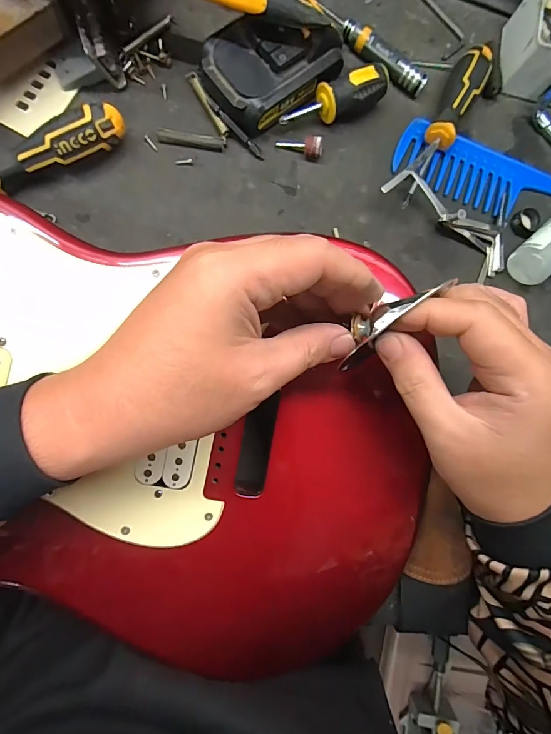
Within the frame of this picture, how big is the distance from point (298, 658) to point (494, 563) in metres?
0.144

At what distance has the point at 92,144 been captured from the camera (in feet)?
0.915

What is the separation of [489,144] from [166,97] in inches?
11.74

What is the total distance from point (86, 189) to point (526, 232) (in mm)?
383

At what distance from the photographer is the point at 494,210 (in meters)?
0.343

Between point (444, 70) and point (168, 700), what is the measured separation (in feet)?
1.770

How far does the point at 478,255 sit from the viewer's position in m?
0.340

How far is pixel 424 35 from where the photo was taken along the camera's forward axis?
35.5cm

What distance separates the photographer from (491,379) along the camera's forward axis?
0.612 ft

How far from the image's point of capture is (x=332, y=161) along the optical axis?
1.084 ft

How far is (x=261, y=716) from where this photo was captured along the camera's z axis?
206mm

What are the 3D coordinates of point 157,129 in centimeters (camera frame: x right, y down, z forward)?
(-9.8, -19.7, 31.0)

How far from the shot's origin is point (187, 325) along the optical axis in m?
0.155

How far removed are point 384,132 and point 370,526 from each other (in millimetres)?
338

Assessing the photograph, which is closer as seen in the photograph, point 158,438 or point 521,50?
point 158,438

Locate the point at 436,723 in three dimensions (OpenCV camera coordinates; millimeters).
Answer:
(272, 605, 631)

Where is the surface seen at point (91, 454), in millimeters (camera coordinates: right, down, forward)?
(-84, 40, 170)

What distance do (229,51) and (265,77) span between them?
0.035 metres

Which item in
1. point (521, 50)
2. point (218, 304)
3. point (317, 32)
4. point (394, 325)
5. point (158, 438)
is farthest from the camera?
point (521, 50)

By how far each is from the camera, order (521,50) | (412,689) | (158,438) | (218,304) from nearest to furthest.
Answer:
(218,304)
(158,438)
(521,50)
(412,689)

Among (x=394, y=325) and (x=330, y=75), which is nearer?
(x=394, y=325)

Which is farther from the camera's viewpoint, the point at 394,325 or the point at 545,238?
the point at 545,238

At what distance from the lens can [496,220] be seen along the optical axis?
0.343 m
